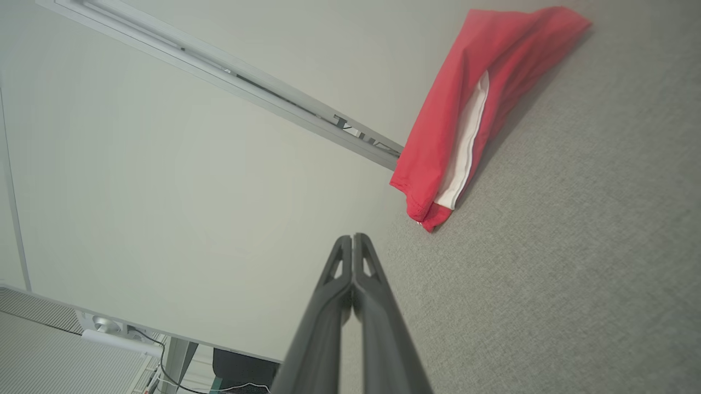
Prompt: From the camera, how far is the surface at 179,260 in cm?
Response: approximately 83.7 cm

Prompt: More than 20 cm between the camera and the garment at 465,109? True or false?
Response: true

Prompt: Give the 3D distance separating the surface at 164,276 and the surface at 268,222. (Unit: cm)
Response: approximately 40.5 cm

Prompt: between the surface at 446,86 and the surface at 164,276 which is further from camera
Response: the surface at 164,276

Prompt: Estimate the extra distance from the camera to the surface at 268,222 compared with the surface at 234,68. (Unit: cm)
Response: approximately 18.2 cm

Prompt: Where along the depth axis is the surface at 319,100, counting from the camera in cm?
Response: approximately 64.4 cm

